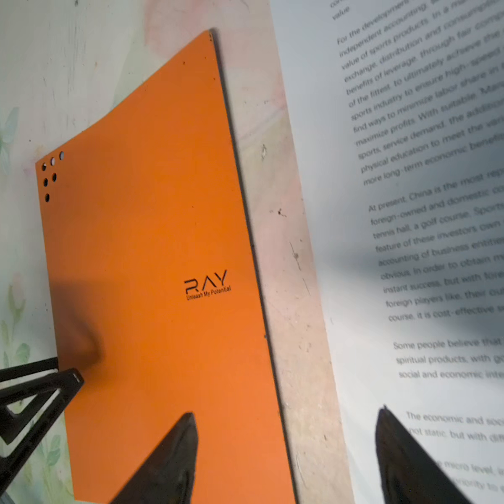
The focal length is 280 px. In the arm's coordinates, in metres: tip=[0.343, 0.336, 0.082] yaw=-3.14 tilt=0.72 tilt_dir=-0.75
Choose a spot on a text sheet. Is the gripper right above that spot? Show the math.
Text sheet: at (482, 261)
Where the gripper would land: (344, 364)
Offset right in the picture ≈ 0.059 m
Offset up in the picture ≈ 0.051 m
Picture right, in the arm's axes = (cos(yaw), sin(yaw)) = (cos(-3.14), sin(-3.14)) = (-1.000, -0.002)
Picture up, in the arm's axes = (-sin(yaw), cos(yaw)) = (0.002, -1.000)
Move = offset right × picture right + offset up × picture up = 0.059 × (-1.000, -0.002) + 0.051 × (0.002, -1.000) = (-0.059, -0.051) m
Goal = tip + move = (0.343, 0.336) + (-0.059, -0.051) = (0.284, 0.285) m
Distance to move = √((-0.059)² + (-0.051)²) = 0.078 m
Lined up (within 0.02 m)? 0.078 ≥ 0.02, so no
